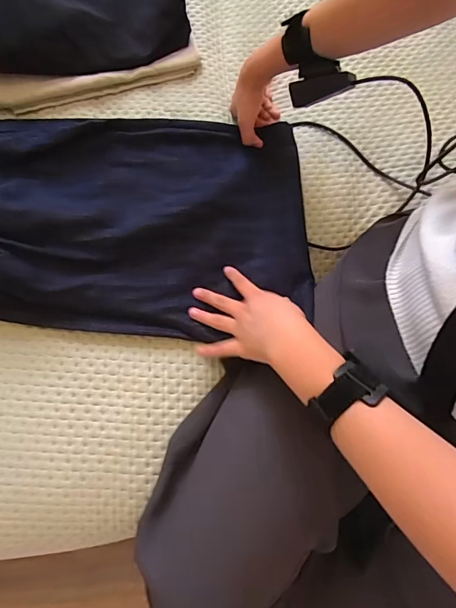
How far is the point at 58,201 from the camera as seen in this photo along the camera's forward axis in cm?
45.0

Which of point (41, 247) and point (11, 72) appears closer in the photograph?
point (41, 247)

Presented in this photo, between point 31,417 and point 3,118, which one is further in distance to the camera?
point 3,118

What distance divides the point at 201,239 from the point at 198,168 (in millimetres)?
95

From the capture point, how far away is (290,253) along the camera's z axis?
499 mm

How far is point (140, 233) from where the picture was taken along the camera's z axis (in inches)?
18.19

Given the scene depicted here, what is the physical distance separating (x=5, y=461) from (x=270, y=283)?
352 mm

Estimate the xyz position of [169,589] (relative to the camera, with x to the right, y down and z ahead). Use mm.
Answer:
(-58, 256, 407)

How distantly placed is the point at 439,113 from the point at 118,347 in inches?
21.87

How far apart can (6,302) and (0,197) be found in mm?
123

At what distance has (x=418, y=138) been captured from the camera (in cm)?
54.9

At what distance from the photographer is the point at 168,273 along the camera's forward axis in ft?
1.57

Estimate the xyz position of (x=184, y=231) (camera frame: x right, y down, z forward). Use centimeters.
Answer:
(-5.6, -9.6, 48.0)

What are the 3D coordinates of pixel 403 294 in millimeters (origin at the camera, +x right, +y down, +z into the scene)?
(162, -16, 388)

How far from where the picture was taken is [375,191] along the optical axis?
1.787ft

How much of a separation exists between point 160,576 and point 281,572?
0.381ft

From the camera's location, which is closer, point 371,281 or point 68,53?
point 371,281

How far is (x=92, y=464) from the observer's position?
44.5cm

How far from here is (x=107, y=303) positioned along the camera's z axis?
0.46 metres

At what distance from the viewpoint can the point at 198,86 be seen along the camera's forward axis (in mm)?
538

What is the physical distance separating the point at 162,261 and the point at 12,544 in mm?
335
